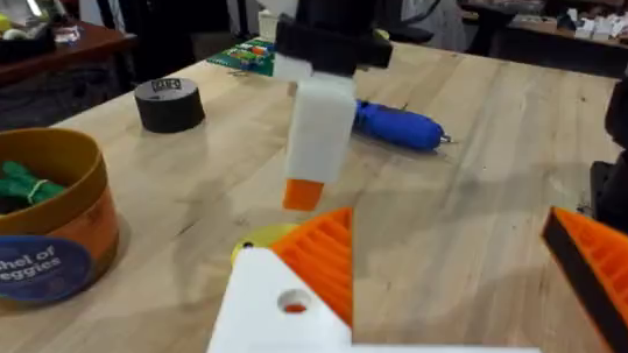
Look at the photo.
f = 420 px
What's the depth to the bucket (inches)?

12.0 in

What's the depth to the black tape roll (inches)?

22.5 in

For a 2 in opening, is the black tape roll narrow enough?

Nope

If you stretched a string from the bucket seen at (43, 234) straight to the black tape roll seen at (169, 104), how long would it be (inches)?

12.1 in

